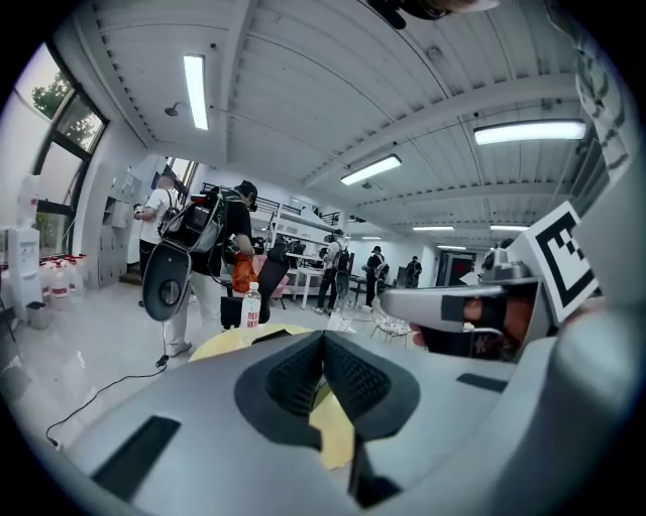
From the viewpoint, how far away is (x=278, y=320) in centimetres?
218.2

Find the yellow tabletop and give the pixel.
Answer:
(333, 417)

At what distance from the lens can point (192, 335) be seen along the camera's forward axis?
1223 mm

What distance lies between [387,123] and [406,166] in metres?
1.01

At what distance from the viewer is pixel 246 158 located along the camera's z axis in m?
2.78

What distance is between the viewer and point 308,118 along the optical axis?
1.66 meters

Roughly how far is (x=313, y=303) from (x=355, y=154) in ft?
9.80

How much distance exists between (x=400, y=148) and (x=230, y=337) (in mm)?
2873

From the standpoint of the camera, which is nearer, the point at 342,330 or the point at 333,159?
the point at 342,330

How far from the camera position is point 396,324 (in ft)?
5.15

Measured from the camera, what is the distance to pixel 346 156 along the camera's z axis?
2229 millimetres

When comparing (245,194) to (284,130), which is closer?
(245,194)

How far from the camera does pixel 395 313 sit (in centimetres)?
13.5

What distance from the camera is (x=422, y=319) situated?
12.4 cm

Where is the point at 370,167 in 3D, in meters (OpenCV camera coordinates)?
(0.725, -1.363, 2.044)

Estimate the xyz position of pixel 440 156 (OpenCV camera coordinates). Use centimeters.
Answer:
(182.2, -157.4, 174.9)

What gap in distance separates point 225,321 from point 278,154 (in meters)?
2.98

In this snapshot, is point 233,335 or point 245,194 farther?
point 245,194
